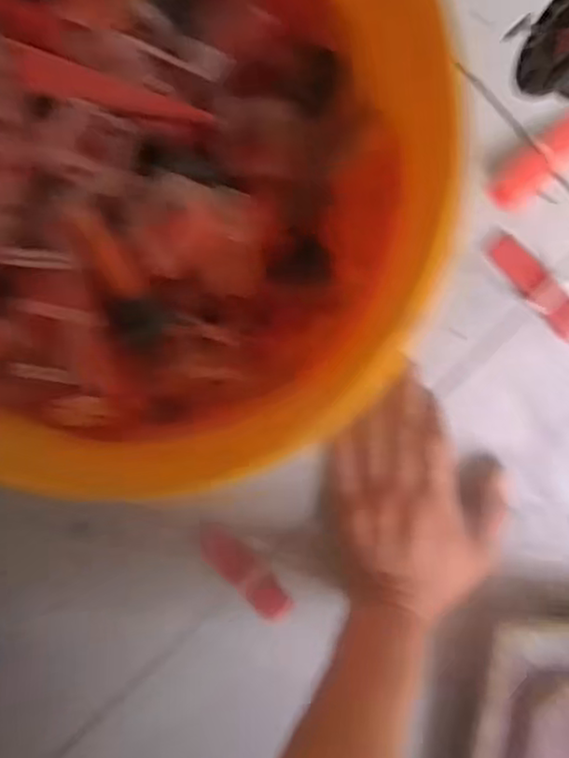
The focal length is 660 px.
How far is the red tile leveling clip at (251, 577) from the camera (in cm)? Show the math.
Endpoints: (202, 527), (285, 613)
Actual size ≈ 8.4 cm
Size in the image = √((285 - 202)² + (613 - 527)²) = 120 px
Distance = focal length · actual size / size in the image = 660 · 8.4 / 120 = 46.2 cm
